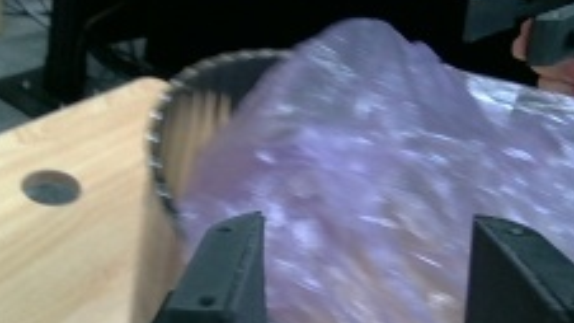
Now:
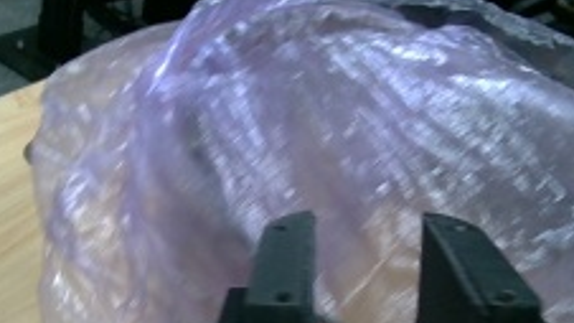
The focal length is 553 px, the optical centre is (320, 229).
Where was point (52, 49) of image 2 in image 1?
[56, 89]
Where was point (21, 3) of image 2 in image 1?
[28, 46]
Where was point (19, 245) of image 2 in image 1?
[14, 272]
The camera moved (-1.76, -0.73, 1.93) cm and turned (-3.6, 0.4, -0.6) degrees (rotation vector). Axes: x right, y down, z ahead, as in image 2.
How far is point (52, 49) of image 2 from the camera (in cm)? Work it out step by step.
Match in image 1: (56, 89)
Lens distortion: small
Without the rotation = (56, 89) rotated by (3.6, -0.4, 0.6) degrees = (48, 48)
Shift in x = 48 - 52 = -4 px, too small to triangulate
Estimated depth ≈ 157.7 cm
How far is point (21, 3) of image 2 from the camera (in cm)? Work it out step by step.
Match in image 1: (28, 46)
Lens distortion: small
Without the rotation = (28, 46) rotated by (3.6, -0.4, 0.6) degrees = (18, 3)
Shift in x = 18 - 21 = -3 px, too small to triangulate
Estimated depth ≈ 177.0 cm
